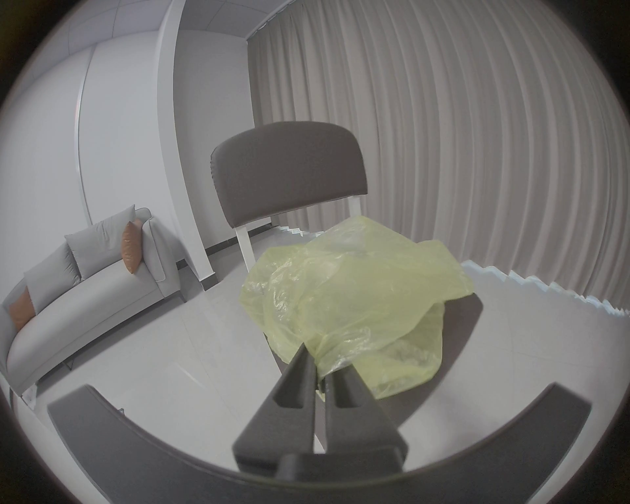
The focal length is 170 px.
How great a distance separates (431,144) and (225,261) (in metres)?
2.05

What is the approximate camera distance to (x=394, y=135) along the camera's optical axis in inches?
40.14

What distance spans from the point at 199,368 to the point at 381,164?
5.749ft

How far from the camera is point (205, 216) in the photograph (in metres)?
1.73

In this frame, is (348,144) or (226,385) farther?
(226,385)

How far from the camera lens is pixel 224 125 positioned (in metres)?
1.57

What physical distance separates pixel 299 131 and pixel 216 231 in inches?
75.60

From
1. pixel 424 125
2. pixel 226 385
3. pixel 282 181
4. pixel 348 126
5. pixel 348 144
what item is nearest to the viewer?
pixel 282 181

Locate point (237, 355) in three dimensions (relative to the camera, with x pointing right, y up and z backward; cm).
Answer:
(-35.9, -47.3, -67.3)

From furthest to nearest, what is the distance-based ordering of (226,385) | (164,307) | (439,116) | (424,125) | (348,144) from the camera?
(164,307)
(424,125)
(439,116)
(226,385)
(348,144)

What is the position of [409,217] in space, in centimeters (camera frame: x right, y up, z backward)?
(72.3, 27.9, -119.5)

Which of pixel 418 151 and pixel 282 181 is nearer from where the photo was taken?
pixel 282 181

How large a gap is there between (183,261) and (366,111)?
228.0 cm

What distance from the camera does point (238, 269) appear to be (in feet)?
4.65

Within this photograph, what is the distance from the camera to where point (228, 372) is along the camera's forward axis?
1.950 feet

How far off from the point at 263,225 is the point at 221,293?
140.0 centimetres

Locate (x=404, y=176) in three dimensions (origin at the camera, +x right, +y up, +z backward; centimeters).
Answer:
(67.1, 57.8, -112.8)

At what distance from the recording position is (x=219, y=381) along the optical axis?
1.813 feet

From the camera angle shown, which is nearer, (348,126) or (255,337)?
(255,337)

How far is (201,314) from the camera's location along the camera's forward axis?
938 mm

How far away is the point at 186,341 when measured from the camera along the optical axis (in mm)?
736

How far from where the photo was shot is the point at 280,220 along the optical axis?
2269mm

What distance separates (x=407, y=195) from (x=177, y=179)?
1.63 meters
